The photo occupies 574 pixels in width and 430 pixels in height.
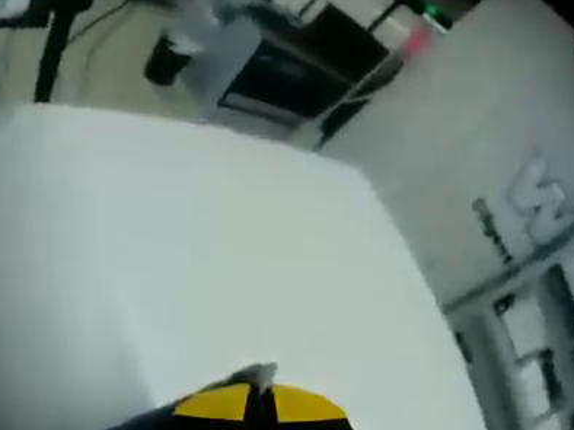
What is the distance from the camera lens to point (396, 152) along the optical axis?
7.628 feet

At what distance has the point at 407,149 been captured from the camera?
227.2 cm

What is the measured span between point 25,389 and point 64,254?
11.8cm

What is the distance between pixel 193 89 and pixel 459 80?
1952 millimetres

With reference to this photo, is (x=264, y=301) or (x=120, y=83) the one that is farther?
(x=120, y=83)

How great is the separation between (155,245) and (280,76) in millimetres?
1932

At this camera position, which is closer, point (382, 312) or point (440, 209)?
point (382, 312)

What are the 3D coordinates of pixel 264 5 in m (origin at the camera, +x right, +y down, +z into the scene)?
(-0.109, -1.454, 1.774)

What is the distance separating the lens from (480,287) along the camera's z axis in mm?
1949

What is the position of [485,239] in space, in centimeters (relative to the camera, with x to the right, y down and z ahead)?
(148.5, 14.2, 195.5)

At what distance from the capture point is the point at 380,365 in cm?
40.0

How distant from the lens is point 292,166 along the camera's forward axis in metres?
0.568

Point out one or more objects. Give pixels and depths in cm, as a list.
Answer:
- tabletop (88,261): 21.8 cm

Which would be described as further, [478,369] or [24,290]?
[478,369]

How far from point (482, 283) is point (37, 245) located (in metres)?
2.465

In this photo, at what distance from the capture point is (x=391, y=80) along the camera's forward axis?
7.073 feet

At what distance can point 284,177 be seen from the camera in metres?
0.526

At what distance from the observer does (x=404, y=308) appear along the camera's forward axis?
1.810 feet
